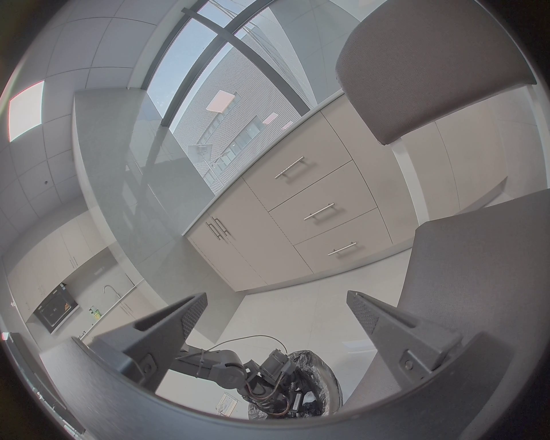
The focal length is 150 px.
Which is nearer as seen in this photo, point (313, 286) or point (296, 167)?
point (296, 167)

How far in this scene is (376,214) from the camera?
1.806 feet

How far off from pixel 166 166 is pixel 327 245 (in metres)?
1.530

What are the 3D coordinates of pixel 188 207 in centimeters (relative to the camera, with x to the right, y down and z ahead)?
(-78.1, -11.4, 123.4)

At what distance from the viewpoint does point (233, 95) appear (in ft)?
3.029

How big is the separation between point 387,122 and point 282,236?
2.169 ft

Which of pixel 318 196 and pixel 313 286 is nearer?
pixel 318 196

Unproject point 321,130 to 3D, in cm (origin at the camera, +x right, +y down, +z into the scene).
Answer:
(17.5, -33.2, 48.5)

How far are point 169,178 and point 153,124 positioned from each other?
77.3 cm

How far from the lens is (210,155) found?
128.3 cm

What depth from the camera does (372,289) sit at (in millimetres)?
592

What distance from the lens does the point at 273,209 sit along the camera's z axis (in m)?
0.717

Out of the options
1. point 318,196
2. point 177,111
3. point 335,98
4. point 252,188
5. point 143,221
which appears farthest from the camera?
point 177,111

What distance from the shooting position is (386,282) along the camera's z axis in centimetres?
56.7

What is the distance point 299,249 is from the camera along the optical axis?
773 millimetres

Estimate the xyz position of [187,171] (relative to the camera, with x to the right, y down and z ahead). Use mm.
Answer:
(-898, -507, 1361)

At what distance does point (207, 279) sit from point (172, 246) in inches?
14.99

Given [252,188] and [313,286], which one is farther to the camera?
[313,286]

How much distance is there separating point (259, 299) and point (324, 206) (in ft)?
3.071

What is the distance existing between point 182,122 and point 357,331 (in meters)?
2.117

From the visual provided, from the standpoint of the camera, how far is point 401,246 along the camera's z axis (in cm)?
61.7

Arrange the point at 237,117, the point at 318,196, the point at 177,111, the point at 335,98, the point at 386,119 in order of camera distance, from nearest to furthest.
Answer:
the point at 386,119
the point at 335,98
the point at 318,196
the point at 237,117
the point at 177,111

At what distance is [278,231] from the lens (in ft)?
2.519
